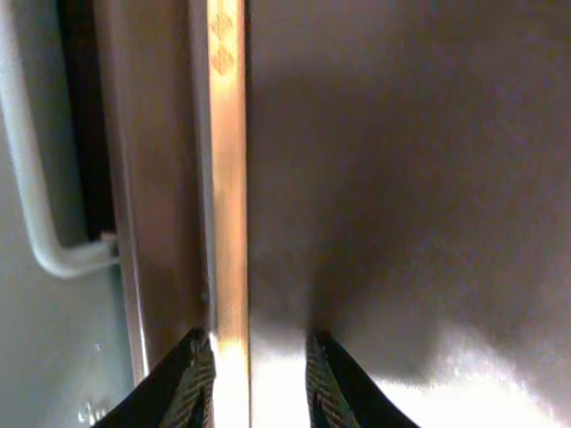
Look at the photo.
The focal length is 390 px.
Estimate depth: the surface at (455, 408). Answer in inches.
3.6in from the camera.
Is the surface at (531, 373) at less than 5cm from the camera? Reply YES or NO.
NO.
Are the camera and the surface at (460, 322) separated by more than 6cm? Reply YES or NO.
YES.
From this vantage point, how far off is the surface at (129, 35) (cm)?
Roughly 7.7cm from the viewpoint.
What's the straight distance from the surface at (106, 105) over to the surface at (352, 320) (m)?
~0.073m
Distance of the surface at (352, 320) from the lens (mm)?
91mm from the camera.
